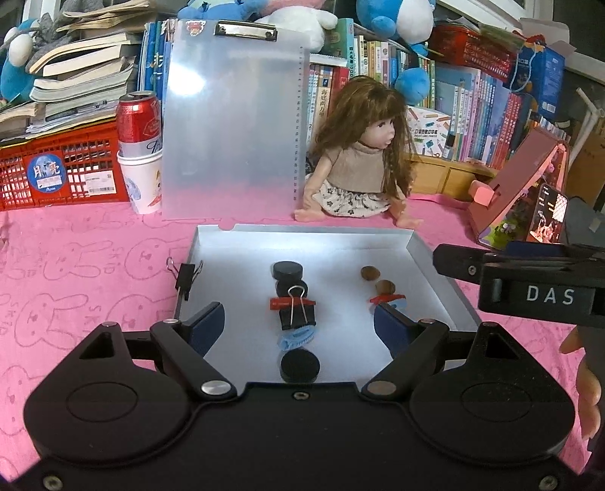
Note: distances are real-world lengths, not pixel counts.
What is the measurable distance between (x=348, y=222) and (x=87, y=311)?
385mm

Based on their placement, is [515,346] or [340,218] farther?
[340,218]

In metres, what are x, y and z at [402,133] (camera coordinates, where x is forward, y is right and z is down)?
(0.426, 0.168, -0.173)

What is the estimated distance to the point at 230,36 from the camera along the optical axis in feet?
1.121

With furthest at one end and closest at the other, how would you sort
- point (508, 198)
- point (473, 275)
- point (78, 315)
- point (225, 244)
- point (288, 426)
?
point (508, 198)
point (225, 244)
point (78, 315)
point (473, 275)
point (288, 426)

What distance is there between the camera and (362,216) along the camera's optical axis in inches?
17.97

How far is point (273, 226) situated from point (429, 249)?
0.681 feet

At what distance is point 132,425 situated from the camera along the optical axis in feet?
0.133

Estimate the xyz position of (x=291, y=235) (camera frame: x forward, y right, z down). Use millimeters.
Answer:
(354, -11, -3)

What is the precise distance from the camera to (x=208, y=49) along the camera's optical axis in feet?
1.119

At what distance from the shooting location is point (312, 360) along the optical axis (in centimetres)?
22.6

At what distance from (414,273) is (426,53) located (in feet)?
1.658

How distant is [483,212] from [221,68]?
1.696ft

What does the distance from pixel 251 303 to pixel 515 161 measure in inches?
20.55

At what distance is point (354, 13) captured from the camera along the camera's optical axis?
1.435 feet

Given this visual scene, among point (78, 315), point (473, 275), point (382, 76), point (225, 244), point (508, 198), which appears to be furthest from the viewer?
point (382, 76)

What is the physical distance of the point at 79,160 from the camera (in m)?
0.361

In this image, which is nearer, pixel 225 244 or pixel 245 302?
pixel 245 302

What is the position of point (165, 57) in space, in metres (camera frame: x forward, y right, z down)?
(0.326, -0.205, -0.272)

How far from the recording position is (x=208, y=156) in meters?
0.387

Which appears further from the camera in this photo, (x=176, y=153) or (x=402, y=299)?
(x=176, y=153)

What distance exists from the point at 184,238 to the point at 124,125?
17.8 cm

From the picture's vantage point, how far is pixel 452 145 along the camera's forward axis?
0.528 metres
